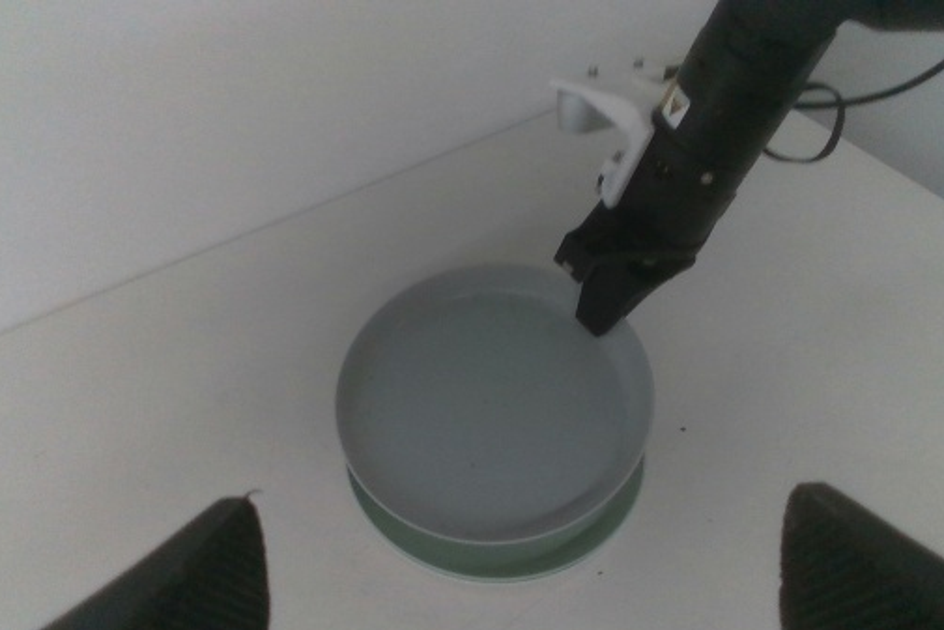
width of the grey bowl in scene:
18.4cm.
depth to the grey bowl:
51.9cm.
